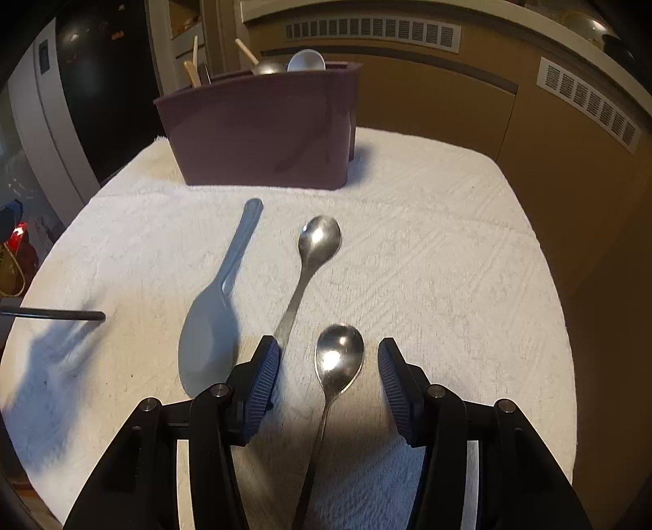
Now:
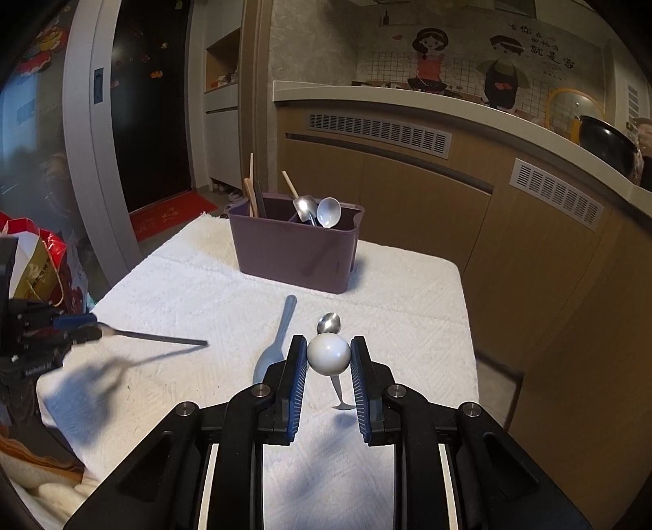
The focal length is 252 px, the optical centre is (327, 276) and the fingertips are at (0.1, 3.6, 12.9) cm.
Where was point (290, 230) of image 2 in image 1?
[245, 94]
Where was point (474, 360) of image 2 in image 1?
[556, 294]
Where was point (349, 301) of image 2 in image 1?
[352, 198]
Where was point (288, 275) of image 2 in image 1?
[253, 174]
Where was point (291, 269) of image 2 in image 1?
[257, 166]
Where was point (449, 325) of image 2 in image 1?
[516, 237]
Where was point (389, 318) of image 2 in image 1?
[426, 222]
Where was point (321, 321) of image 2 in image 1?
[306, 233]
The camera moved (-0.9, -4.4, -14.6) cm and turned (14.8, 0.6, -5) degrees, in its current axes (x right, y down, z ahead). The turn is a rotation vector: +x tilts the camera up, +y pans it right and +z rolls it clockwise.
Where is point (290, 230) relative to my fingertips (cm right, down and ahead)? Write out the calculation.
Same point in image 1: (245, 94)
Lens distortion: too large to triangulate
Estimated depth ≈ 31.8 cm
Right of the camera ≈ -4.8 cm
Down from the camera ≈ -5.9 cm
Offset = (right, down, depth) − fingertips = (-4.8, -5.9, 31.8) − (0.1, 3.6, 12.9) = (-4.9, -9.5, 18.9) cm
Would the fingertips close on that exact spot? no
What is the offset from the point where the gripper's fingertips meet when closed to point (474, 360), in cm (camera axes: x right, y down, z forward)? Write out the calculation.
Same point in image 1: (556, 294)
Lens distortion: too large to triangulate
Estimated depth ≈ 27.7 cm
Right of the camera ≈ 19.3 cm
Down from the camera ≈ 11.0 cm
Offset = (right, down, depth) − fingertips = (19.3, 11.0, 27.7) − (0.1, 3.6, 12.9) = (19.2, 7.4, 14.8) cm
Would the fingertips close on that exact spot? no
